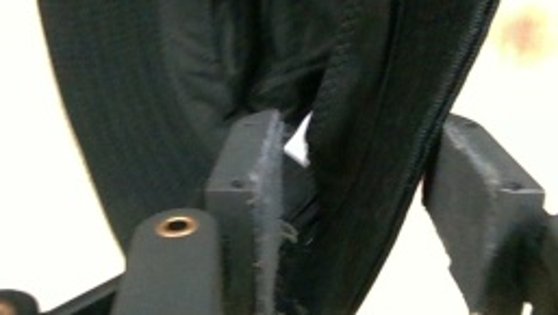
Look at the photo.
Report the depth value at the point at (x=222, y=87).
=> 19.1 cm.
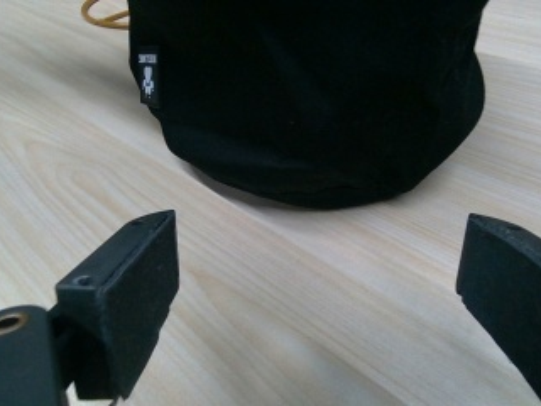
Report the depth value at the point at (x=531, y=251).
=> 7.4 cm.
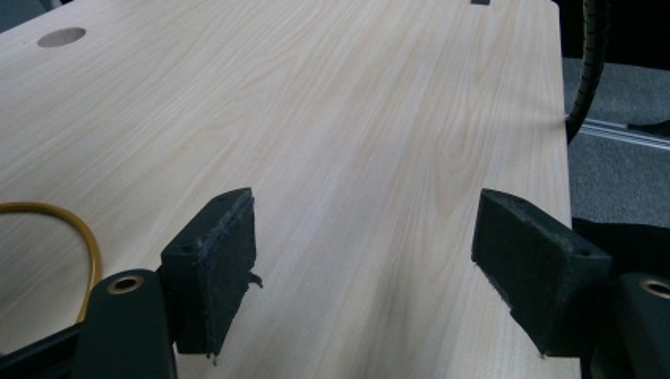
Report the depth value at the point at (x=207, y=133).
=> 26.3 cm.
